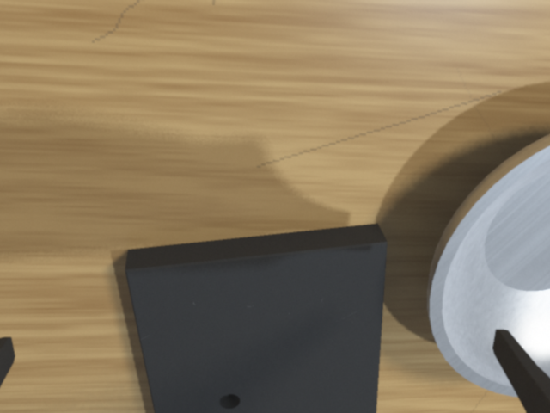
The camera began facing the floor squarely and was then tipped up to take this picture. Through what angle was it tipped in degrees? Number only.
31
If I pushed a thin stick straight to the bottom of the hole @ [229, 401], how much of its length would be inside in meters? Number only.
0.006
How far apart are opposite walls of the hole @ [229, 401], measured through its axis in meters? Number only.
0.007
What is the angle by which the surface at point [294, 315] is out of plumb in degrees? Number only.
90
